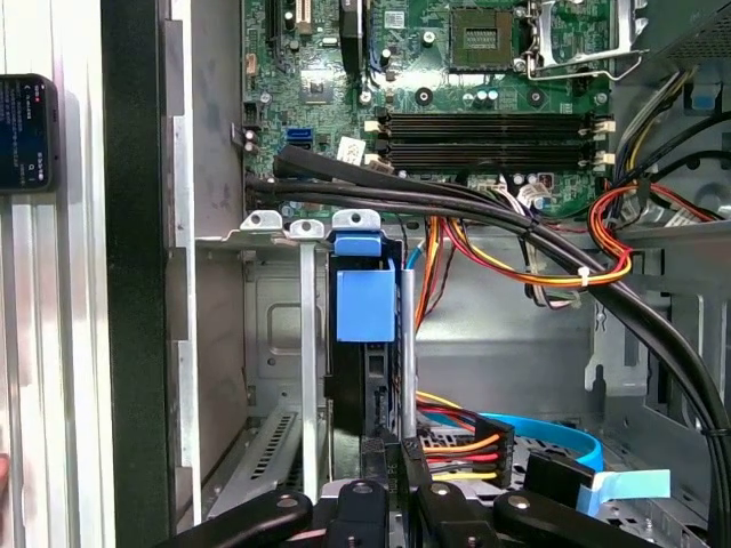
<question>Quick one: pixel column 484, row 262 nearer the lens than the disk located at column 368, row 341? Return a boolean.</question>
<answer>false</answer>
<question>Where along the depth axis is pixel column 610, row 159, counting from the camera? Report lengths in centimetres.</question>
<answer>28.5 centimetres or so.</answer>
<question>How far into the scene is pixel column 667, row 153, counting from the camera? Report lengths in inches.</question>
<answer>Close to 11.3 inches.</answer>
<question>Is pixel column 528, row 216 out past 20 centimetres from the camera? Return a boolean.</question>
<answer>true</answer>
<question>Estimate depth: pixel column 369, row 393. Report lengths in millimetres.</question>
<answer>The depth is 170 millimetres.</answer>
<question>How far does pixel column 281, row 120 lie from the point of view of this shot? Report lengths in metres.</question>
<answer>0.299 metres or so.</answer>
